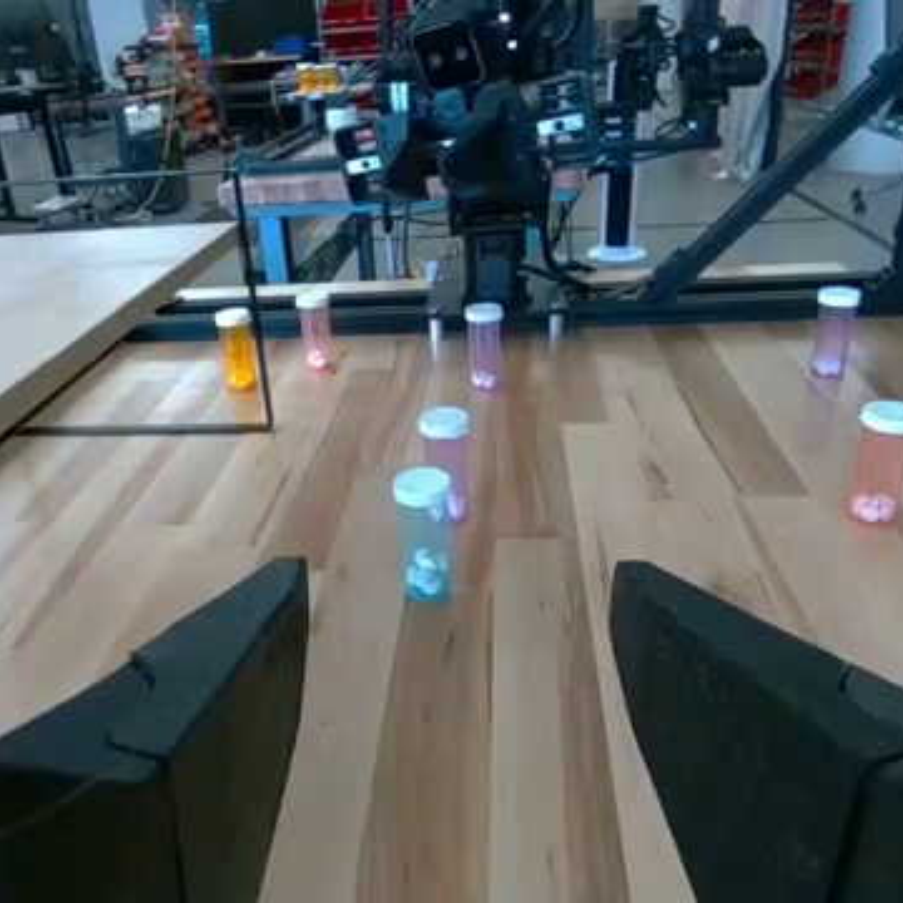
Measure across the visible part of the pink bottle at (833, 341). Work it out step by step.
True size ≈ 6.7 cm
Edge pixels: (830, 378), (840, 285)
Size in pixels = √((840 − 830)² + (378 − 285)²) = 94 px
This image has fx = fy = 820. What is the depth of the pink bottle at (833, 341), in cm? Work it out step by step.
Distance from the camera = focal length × true size ÷ size in pixels = 820 × 6.7 ÷ 94 = 58.4 cm
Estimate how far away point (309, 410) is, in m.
0.614
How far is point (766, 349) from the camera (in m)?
0.655
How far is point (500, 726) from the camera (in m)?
0.323
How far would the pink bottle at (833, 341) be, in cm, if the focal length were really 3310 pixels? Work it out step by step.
Distance from the camera = focal length × true size ÷ size in pixels = 3310 × 6.7 ÷ 94 = 235.9 cm
